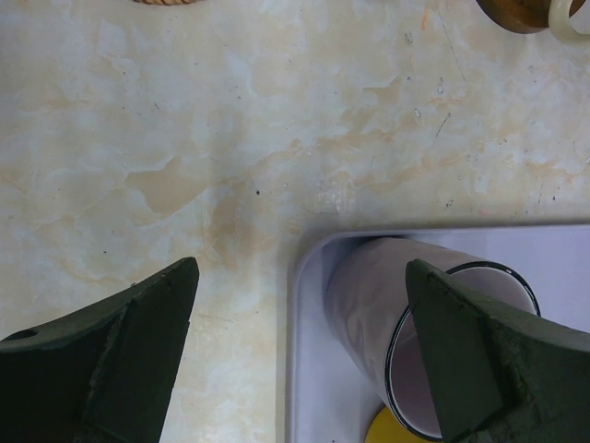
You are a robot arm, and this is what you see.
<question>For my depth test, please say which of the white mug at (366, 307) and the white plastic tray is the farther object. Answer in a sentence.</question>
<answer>The white plastic tray lies farther out.</answer>
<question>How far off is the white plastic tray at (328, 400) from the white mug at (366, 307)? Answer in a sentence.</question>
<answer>They're about 11 cm apart.</answer>
